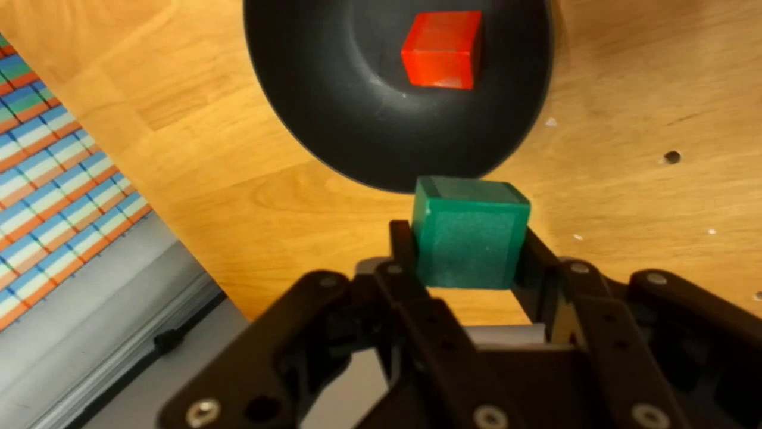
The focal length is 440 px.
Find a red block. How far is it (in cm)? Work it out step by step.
Location: (443, 43)
Opposite edges: (404, 45), (480, 50)
Apparent size = √((480 − 404)² + (50 − 45)²) = 76 px
Real size ≈ 4.3 cm
Distance = focal length × real size ÷ apparent size = 440 × 4.3 ÷ 76 = 24.9 cm
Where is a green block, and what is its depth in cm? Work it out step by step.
Location: (469, 212)
Opposite edges: (466, 288), (473, 179)
Apparent size = √((473 − 466)² + (288 − 179)²) = 109 px
Real size ≈ 3.8 cm
Distance = focal length × real size ÷ apparent size = 440 × 3.8 ÷ 109 = 15.3 cm
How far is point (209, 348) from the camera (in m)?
0.626
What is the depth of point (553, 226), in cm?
33.7
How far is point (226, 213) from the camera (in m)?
0.480
